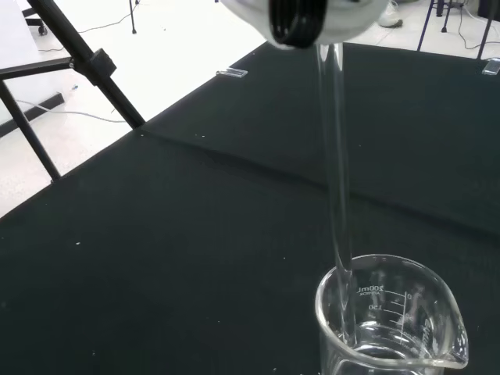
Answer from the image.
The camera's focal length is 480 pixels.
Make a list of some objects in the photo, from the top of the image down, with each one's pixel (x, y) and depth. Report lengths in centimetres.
1. black tripod: [97, 66], 57.9 cm
2. glass beaker: [408, 321], 27.6 cm

